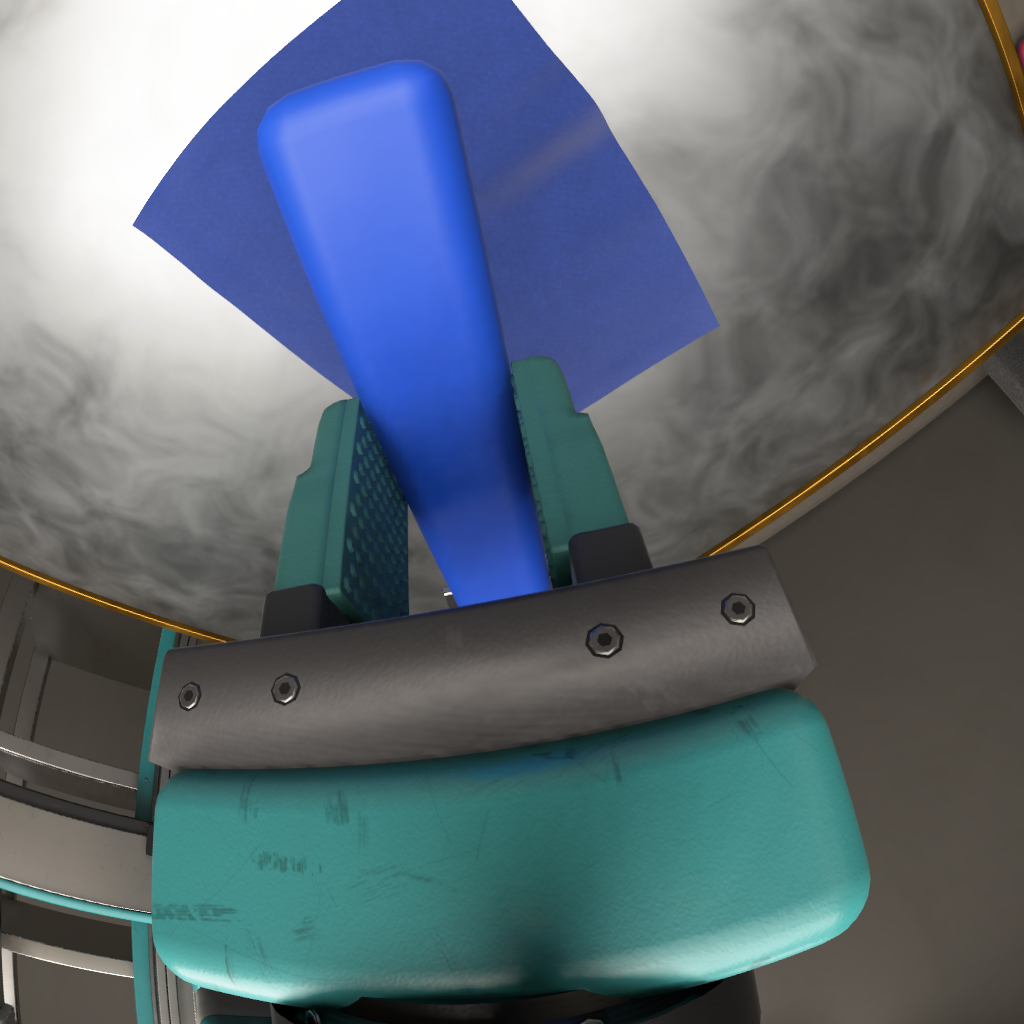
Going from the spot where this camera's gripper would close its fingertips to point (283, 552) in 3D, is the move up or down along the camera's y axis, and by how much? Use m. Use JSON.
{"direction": "down", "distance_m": 0.026}

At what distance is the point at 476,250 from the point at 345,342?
3.0cm

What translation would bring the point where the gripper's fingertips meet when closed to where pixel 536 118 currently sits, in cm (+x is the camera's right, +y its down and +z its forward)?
(2.4, -12.8, 2.9)

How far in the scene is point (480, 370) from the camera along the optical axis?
10.3cm

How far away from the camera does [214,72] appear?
0.422ft

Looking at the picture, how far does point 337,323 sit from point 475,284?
27mm

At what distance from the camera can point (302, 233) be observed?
75 millimetres

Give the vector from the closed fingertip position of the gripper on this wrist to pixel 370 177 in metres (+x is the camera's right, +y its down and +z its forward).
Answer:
(-0.008, -0.034, -0.060)

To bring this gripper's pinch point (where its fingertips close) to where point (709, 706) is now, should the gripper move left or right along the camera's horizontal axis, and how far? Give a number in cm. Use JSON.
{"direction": "right", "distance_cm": 3.9}

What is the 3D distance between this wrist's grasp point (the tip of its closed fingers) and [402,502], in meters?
0.02

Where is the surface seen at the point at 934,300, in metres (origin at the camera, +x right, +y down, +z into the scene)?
(0.272, -0.136, 0.243)

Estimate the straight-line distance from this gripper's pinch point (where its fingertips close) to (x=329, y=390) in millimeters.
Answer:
161

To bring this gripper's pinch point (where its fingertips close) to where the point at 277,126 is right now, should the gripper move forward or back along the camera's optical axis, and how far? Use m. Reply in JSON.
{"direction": "back", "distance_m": 0.069}

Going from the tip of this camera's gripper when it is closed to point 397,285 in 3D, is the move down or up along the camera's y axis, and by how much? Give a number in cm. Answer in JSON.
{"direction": "up", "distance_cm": 2.1}

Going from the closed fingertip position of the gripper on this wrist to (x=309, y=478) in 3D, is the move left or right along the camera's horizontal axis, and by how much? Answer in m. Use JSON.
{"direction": "left", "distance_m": 0.026}

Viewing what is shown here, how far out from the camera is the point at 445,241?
8.1 cm

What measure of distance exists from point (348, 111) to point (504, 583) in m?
0.14

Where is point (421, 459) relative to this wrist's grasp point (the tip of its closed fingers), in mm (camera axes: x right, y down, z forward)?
(-6, 7, -10)

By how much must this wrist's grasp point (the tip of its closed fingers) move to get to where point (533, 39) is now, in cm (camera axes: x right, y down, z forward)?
(2.3, -15.7, 1.1)

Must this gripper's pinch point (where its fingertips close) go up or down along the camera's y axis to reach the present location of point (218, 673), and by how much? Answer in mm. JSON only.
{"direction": "down", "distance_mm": 43}
